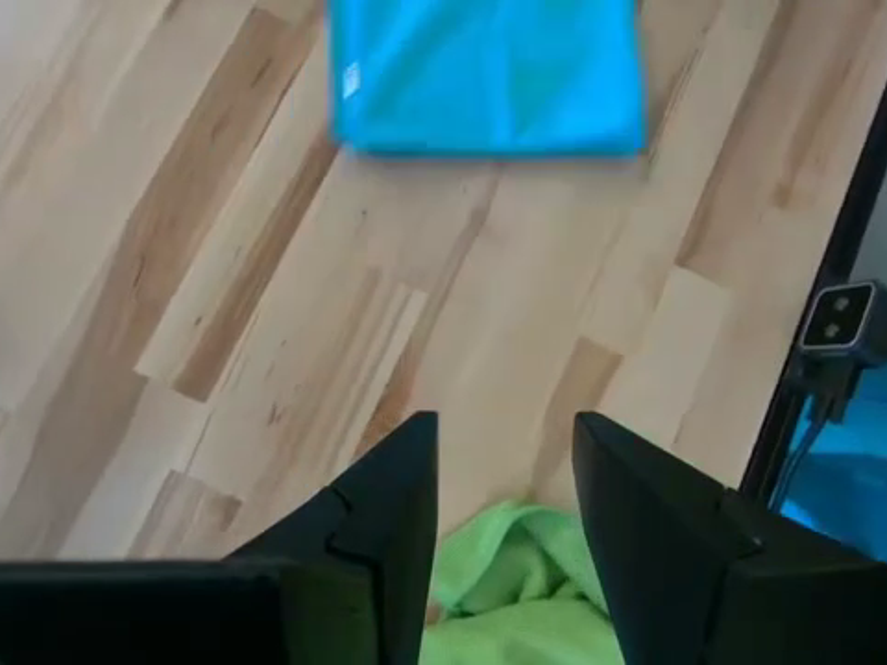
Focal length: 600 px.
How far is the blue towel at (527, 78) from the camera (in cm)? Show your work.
True size ≈ 19.8 cm
Opposite edges: (333, 78), (642, 78)
Apparent size = 642 − 333 = 309 px
Distance = focal length × true size ÷ apparent size = 600 × 19.8 ÷ 309 = 38.4 cm
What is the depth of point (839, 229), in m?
0.403
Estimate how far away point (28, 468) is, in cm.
32.2
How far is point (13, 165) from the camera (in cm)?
33.8
